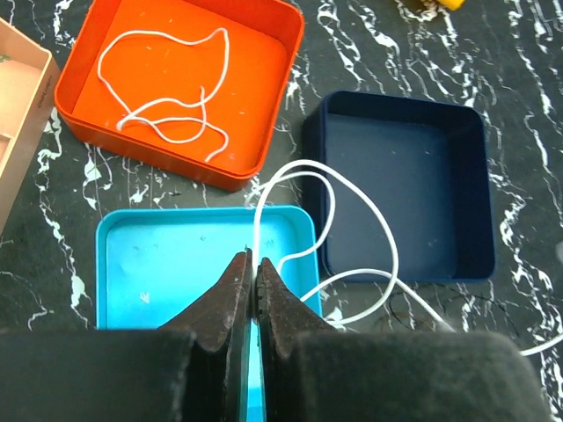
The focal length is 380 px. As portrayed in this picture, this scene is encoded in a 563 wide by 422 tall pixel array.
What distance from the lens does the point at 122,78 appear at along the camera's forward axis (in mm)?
368

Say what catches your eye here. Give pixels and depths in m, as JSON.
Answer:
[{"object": "orange tray", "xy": [175, 162], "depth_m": 0.333}]

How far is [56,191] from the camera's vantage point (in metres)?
0.337

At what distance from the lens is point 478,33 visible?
1.673 feet

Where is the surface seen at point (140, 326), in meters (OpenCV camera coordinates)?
(-0.128, 0.105, 0.337)

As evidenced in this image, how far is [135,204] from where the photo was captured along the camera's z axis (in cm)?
35.5

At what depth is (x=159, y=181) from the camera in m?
0.365

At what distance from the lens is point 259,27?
412 millimetres

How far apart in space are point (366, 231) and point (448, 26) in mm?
297

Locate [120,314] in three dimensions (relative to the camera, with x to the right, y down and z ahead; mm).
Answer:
(-145, 93, 333)

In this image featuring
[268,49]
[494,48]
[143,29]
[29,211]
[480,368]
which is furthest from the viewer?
[494,48]

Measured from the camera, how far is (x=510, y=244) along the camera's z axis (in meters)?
0.468

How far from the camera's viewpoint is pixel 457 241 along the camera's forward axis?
0.442 meters

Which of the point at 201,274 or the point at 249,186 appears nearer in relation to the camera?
the point at 201,274

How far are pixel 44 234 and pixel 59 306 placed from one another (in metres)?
0.066

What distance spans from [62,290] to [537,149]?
0.574 meters

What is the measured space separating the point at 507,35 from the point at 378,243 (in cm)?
34.9

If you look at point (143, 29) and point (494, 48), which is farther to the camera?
point (494, 48)
